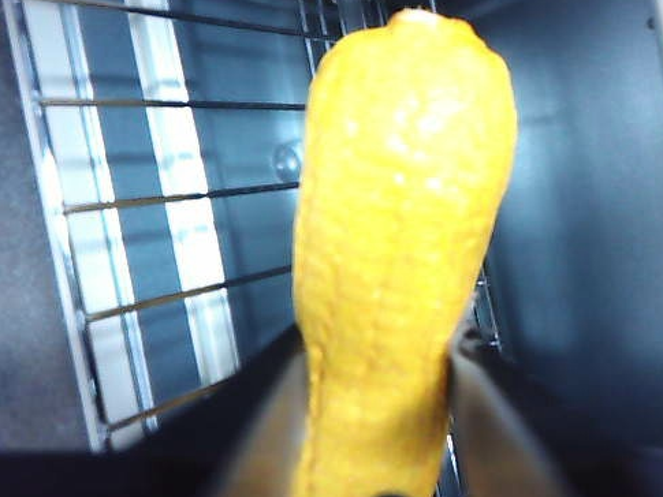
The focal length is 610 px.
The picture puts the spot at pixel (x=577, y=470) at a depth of 2.5 inches.
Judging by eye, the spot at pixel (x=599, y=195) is 11.5 inches from the camera.
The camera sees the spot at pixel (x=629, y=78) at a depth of 10.8 inches.
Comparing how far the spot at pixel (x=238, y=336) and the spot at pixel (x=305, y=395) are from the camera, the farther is the spot at pixel (x=238, y=336).
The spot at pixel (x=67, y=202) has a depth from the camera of 8.0 inches.
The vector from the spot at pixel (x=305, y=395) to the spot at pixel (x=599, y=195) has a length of 9.3 inches.
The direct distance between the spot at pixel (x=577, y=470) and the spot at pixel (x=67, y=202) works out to 7.1 inches.
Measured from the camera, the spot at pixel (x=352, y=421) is 4.3 inches away.
